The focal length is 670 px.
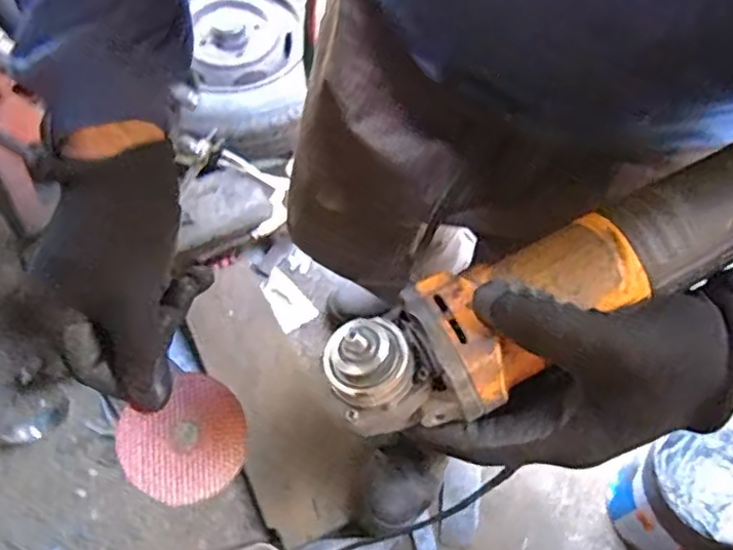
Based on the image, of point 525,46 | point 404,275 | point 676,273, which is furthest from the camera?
point 404,275

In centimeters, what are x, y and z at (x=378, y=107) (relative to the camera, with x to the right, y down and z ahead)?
(1.1, -15.1, 60.3)

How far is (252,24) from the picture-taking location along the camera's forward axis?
4.712 ft

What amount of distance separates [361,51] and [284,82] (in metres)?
0.760

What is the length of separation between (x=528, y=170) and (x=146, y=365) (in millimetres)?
324

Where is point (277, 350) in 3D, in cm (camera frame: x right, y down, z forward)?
(-16.0, 13.6, 120.5)

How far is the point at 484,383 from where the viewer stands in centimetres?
32.1

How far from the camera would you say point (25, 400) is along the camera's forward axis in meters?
1.123

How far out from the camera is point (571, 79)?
0.507 meters

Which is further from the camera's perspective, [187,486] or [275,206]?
[275,206]

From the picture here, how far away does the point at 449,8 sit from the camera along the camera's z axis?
546 millimetres

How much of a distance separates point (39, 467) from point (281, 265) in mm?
529

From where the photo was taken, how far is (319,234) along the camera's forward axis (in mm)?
768

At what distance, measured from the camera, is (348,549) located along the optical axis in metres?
1.017

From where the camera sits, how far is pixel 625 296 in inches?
12.82

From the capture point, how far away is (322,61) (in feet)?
2.098

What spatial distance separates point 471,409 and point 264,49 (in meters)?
1.290

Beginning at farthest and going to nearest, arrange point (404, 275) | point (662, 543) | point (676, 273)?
1. point (662, 543)
2. point (404, 275)
3. point (676, 273)

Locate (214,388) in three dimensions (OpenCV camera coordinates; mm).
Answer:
(-95, 70, 416)

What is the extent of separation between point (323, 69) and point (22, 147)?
81.8 centimetres

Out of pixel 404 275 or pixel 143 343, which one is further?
pixel 404 275

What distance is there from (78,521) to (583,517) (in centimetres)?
81.4

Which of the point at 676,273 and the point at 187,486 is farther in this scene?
the point at 187,486
